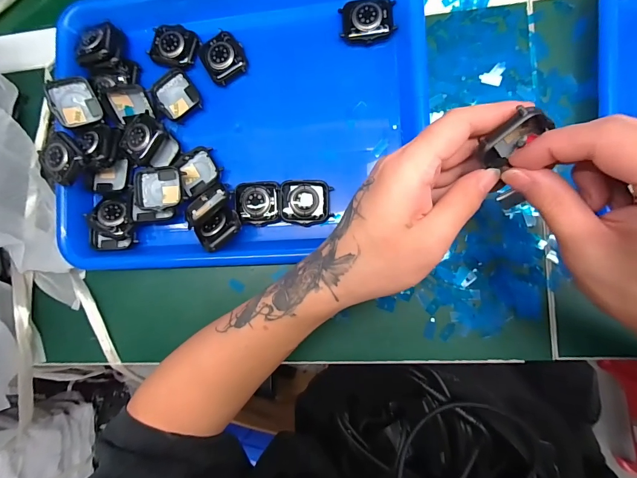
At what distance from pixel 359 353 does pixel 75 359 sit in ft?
0.990

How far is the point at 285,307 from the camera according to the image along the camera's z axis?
0.705 ft

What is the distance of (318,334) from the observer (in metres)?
0.289

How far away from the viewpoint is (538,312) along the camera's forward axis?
11.12 inches

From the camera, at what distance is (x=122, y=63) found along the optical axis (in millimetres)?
324

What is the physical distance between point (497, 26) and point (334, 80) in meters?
0.145

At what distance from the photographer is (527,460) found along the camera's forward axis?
32.5 centimetres

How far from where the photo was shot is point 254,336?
229 millimetres

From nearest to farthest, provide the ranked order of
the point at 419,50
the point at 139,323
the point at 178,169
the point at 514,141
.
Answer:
the point at 514,141 → the point at 419,50 → the point at 178,169 → the point at 139,323

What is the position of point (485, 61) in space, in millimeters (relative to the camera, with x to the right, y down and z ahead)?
(143, -152, 294)

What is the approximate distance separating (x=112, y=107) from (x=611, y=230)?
380 mm

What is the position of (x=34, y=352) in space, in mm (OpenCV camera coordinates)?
(-279, 112, 338)

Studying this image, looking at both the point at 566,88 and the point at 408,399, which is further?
the point at 408,399

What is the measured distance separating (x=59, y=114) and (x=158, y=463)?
305 millimetres

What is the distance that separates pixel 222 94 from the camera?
0.319 meters

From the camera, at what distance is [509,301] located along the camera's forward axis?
0.935 feet

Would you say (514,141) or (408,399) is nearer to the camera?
(514,141)

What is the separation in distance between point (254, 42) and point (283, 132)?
87 millimetres

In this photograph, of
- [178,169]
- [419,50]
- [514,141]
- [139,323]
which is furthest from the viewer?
[139,323]

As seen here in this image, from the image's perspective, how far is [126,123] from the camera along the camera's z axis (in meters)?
0.325

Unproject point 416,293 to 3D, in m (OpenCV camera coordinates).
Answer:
(0.084, 0.047, 0.296)

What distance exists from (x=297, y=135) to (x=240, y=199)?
0.253 feet
